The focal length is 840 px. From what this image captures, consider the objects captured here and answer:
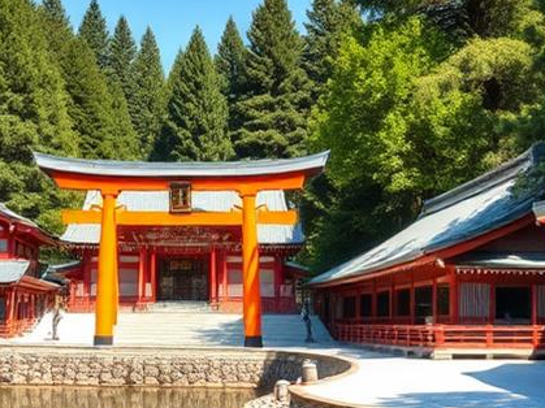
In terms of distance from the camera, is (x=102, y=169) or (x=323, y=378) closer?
(x=323, y=378)

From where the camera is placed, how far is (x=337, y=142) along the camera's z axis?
31.0m

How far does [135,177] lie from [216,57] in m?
44.9

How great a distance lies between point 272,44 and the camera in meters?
52.7

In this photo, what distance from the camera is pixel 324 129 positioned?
3218cm

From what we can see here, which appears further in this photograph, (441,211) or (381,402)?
(441,211)

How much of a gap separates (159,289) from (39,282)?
6.92m

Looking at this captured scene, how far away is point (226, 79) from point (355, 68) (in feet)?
113

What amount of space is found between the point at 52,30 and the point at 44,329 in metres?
32.5

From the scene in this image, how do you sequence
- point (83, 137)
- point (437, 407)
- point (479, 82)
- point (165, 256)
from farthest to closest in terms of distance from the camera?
point (83, 137)
point (165, 256)
point (479, 82)
point (437, 407)

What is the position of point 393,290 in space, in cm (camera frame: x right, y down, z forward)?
(354, 256, 2554)

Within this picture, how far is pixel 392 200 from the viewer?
33.1 metres

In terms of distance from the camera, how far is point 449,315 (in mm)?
21739

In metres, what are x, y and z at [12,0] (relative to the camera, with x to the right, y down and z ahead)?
(-13.96, -10.94, 43.59)

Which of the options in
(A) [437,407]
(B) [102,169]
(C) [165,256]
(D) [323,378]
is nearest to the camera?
(A) [437,407]

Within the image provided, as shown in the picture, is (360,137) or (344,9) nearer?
(360,137)

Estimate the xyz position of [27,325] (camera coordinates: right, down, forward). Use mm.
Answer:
(-9213, 4591, 30981)

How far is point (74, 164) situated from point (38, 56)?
21.4 meters

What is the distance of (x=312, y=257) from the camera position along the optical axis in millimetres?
38443

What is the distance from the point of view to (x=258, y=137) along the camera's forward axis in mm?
50652

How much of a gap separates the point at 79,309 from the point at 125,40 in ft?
132

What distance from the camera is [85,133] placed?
50572 millimetres

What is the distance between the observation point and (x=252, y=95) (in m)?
53.4
